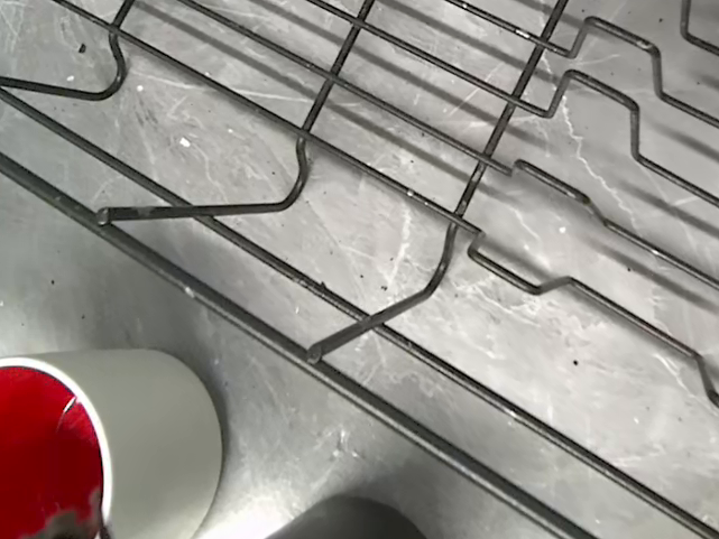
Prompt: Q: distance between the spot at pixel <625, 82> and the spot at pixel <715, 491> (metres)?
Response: 0.153 m.

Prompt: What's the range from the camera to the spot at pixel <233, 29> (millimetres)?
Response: 345 mm.

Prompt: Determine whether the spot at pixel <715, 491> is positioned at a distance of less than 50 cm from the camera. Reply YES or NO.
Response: YES.

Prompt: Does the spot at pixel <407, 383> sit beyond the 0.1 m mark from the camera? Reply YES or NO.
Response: YES.

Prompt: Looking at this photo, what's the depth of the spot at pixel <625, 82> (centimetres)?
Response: 29.9 cm.

